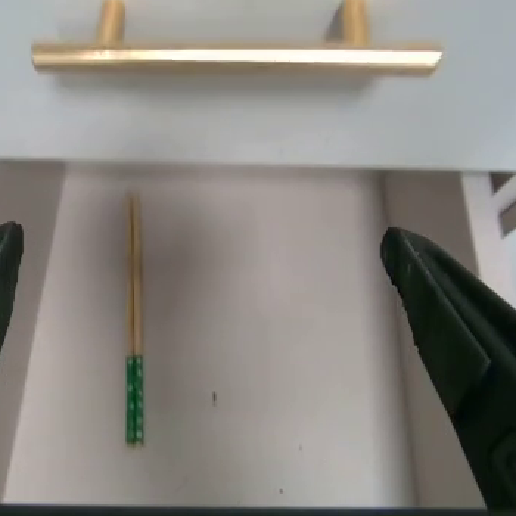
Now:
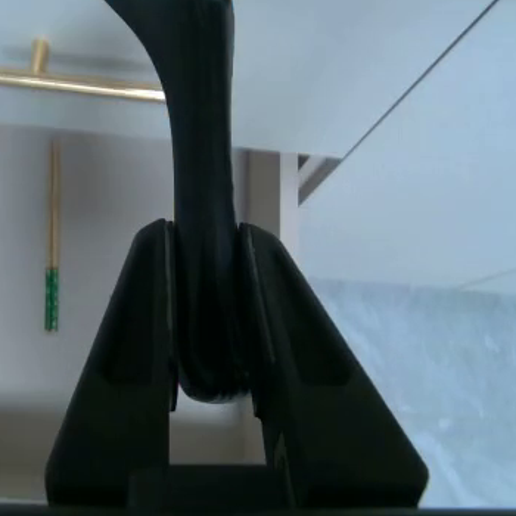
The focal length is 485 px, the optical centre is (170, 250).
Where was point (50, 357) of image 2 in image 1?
[134, 482]
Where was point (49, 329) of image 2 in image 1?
[132, 442]
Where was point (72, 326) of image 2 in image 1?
[163, 437]
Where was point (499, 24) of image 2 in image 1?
out of view
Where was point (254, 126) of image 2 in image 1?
[435, 128]
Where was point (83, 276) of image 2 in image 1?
[175, 366]
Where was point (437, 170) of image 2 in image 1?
out of view
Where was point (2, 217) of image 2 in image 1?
[71, 291]
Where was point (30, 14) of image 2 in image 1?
out of view
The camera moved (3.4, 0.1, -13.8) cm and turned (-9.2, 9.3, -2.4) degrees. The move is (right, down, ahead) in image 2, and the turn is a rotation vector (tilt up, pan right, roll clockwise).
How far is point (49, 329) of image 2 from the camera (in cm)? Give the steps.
Same point in image 1: (132, 442)
Lens distortion: small
Corrected for the turn = (132, 442) rotated by (9.2, -9.3, 2.4) degrees = (48, 357)
Parallax in y = 357 − 329 = 28 px
Pixels from centre = 357 − 250 = 107 px
Depth = (focal length × move down − pixels from centre × move ahead) / parallax = (485 × 0.1 − 107 × (-13.8)) / 28 = (48.5 − (-1476.6)) / 28 = 1525.1 / 28 = 54.5 cm
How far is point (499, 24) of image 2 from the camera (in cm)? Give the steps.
Same point in image 1: out of view, so can't triangulate
Estimated depth ≈ 28.7 cm
